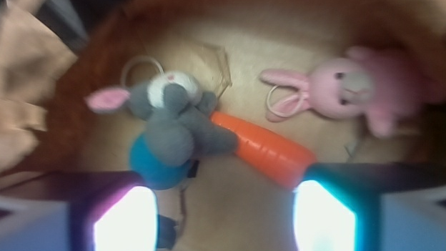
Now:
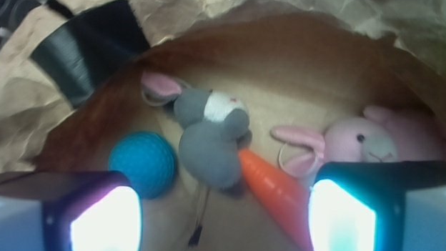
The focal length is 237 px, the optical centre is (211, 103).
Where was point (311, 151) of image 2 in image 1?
[297, 91]
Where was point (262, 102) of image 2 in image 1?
[252, 48]
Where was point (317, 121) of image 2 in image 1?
[304, 64]
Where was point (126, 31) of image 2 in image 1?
out of view
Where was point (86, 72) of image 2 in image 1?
[79, 20]
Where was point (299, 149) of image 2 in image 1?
[286, 90]
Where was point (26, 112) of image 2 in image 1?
[34, 61]
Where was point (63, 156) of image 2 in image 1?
[75, 107]
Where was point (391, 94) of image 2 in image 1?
[373, 33]
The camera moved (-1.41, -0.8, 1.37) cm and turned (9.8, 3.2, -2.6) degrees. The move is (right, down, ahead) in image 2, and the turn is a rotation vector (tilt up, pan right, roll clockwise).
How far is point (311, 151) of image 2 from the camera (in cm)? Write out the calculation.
Match in image 1: (297, 91)
Lens distortion: small
Corrected for the turn = (297, 91) rotated by (-9.8, -3.2, 2.6) degrees = (282, 135)
Shift in x = 282 − 311 = -29 px
Pixels from centre = 282 − 211 = 71 px
Depth = (focal length × move right − pixels from centre × move ahead) ÷ shift = (237 × (-1.41) − 71 × 1.37) ÷ (-29) = (-334.17 − 97.27) ÷ (-29) = -431.44 ÷ (-29) = 14.9 cm
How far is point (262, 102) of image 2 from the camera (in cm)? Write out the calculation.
Match in image 1: (252, 48)
Lens distortion: small
Corrected for the turn = (252, 48) rotated by (-9.8, -3.2, 2.6) degrees = (239, 91)
Shift in x = 239 − 262 = -23 px
Pixels from centre = 239 − 211 = 28 px
Depth = (focal length × move right − pixels from centre × move ahead) ÷ shift = (237 × (-1.41) − 28 × 1.37) ÷ (-23) = (-334.17 − 38.36) ÷ (-23) = -372.53 ÷ (-23) = 16.2 cm
